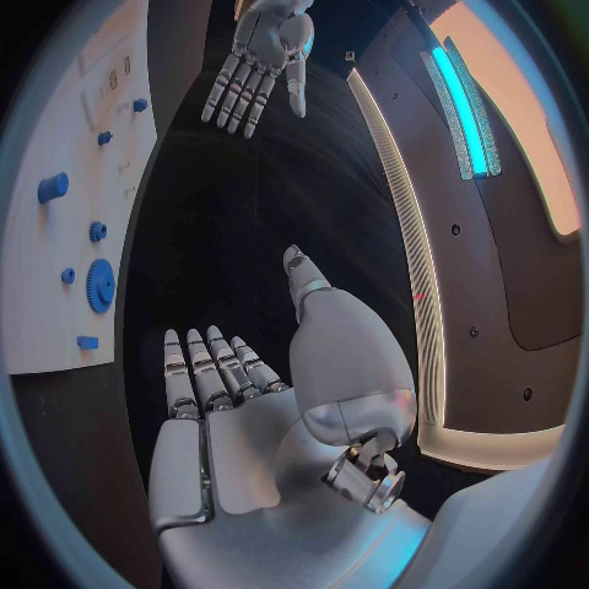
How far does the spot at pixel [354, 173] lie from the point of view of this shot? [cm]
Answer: About 100.1 centimeters
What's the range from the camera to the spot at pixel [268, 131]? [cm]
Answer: About 73.0 centimeters
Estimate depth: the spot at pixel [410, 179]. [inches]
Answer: About 40.9 inches
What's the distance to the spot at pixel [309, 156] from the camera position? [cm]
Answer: About 82.9 centimeters
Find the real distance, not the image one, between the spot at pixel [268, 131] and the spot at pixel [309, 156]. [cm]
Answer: About 26.4 centimeters
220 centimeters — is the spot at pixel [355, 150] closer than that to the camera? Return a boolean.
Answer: True
